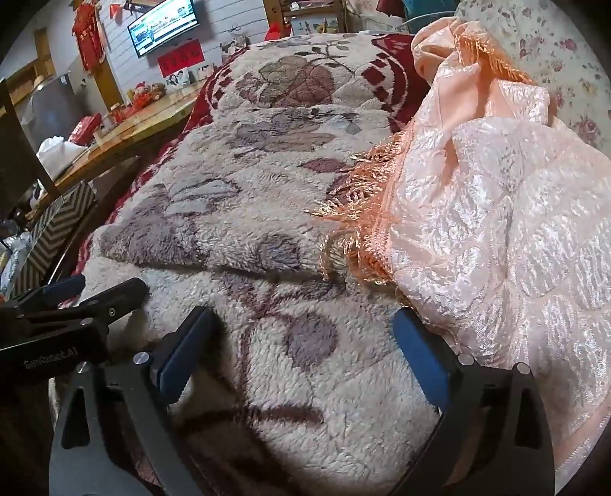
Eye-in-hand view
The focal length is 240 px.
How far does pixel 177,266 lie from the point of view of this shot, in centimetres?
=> Approximately 13.0 cm.
